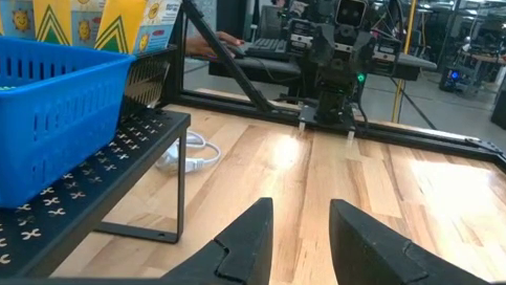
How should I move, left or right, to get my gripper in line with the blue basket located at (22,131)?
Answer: I'm going with left.
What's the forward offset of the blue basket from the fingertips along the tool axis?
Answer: About 3.1 centimeters, forward only.
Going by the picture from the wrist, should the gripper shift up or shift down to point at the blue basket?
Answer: Looks like up.
